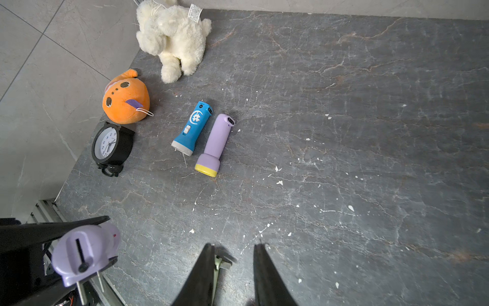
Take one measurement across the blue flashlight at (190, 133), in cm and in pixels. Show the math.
Actual size ≈ 11.3 cm
Opposite edges: (180, 151), (208, 104)
Size in pixels = √((208 - 180)² + (151 - 104)²) = 55 px
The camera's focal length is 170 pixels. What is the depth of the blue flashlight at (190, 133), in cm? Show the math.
Distance = focal length × actual size / size in pixels = 170 × 11.3 / 55 = 34.9 cm
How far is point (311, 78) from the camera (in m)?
0.34
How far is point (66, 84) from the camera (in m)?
0.53
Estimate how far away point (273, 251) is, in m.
0.28
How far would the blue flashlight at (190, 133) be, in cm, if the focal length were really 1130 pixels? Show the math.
Distance = focal length × actual size / size in pixels = 1130 × 11.3 / 55 = 232.2 cm
